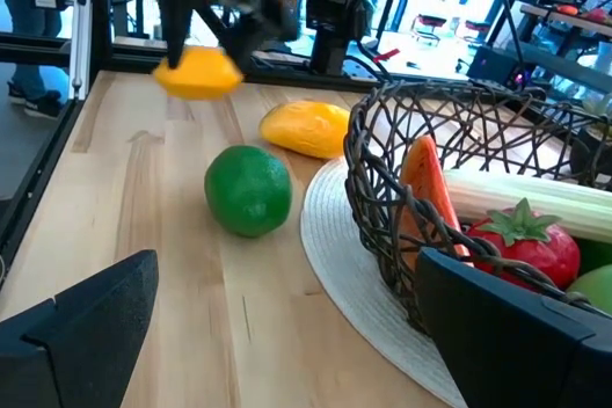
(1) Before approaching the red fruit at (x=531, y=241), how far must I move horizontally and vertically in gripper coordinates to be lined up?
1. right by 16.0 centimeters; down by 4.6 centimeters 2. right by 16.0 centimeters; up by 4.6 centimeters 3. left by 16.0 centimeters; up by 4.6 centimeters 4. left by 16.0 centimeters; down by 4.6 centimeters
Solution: 1.
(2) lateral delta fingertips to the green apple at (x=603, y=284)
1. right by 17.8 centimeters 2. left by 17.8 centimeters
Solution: 1.
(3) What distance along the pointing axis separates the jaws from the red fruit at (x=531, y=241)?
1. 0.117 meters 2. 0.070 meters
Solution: 1.
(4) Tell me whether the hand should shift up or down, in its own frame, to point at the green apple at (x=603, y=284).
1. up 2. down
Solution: 2.
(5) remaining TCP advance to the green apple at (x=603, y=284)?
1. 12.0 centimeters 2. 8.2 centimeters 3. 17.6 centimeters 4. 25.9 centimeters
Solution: 2.
